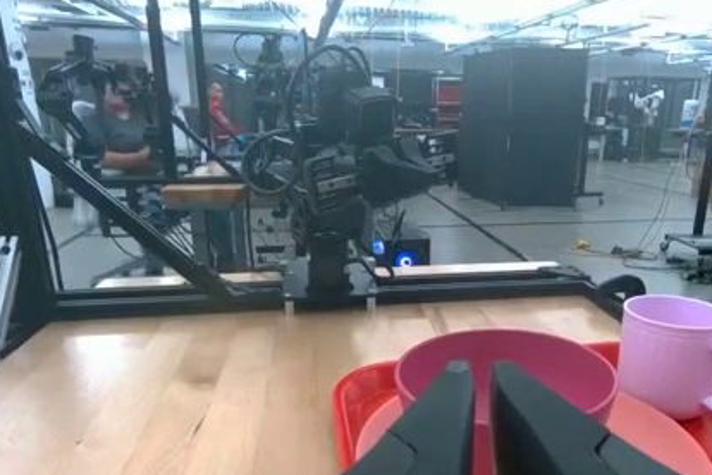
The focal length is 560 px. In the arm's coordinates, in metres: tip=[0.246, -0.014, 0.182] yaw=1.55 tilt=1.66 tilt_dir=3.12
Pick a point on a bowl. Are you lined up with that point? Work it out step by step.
Bowl: at (571, 369)
Spot straight below the gripper: below the picture
Gap right in the picture ≈ 0.097 m
Gap up in the picture ≈ 0.296 m
Picture right, in the arm's axes = (cos(yaw), sin(yaw)) = (cos(1.55), sin(1.55)) = (0.021, 1.000)
Picture up, in the arm's axes = (-sin(yaw), cos(yaw)) = (-1.000, 0.021)
Move = gap right · picture right + gap up · picture up = 0.097 · (0.021, 1.000) + 0.296 · (-1.000, 0.021) = (-0.294, 0.103) m
New position = tip + move = (0.246, -0.014) + (-0.294, 0.103) = (-0.048, 0.089) m
Distance to move = √((-0.294)² + 0.103²) = 0.312 m
Lined up (within 0.02 m)? 0.312 ≥ 0.02, so no
